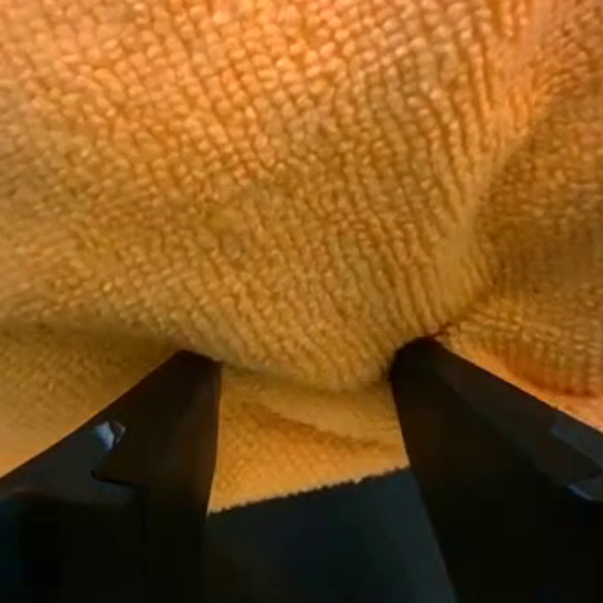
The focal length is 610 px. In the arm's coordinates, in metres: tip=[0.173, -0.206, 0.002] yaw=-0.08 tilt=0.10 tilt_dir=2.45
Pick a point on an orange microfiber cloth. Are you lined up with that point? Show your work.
Orange microfiber cloth: at (69, 156)
Spot straight below the gripper: (325, 371)
Gap right in the picture ≈ -0.035 m
Gap up in the picture ≈ 0.040 m
Picture right, in the arm's axes = (cos(yaw), sin(yaw)) = (cos(-0.08), sin(-0.08)) = (0.997, -0.080)
Picture up, in the arm's axes = (-sin(yaw), cos(yaw)) = (0.080, 0.997)
Move = gap right · picture right + gap up · picture up = -0.035 · (0.997, -0.080) + 0.040 · (0.080, 0.997) = (-0.032, 0.043) m
Target = tip + move = (0.173, -0.206) + (-0.032, 0.043) = (0.141, -0.163) m
Length of the move = √((-0.032)² + 0.043²) = 0.054 m
Lined up (within 0.02 m)? 0.054 ≥ 0.02, so no
